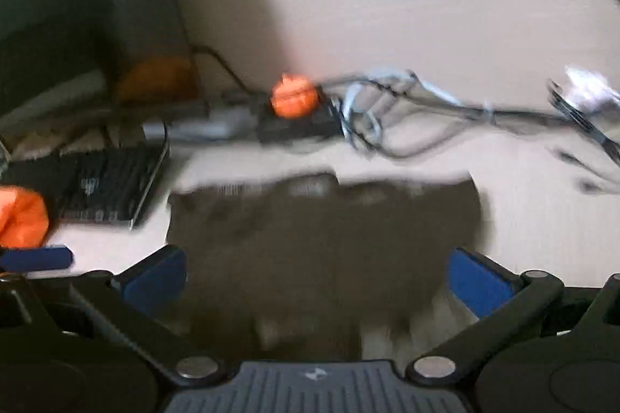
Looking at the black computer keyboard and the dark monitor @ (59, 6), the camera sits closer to the dark monitor.
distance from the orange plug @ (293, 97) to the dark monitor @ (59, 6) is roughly 33.7 cm
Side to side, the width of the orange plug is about 6.0 cm.
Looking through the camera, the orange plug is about 49.4 cm away.
